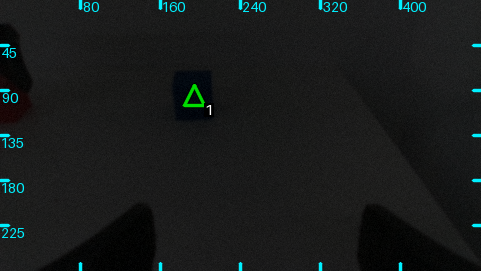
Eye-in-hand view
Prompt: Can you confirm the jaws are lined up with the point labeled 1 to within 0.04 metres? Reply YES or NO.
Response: NO

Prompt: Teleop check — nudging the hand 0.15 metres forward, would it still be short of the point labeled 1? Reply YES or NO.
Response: YES

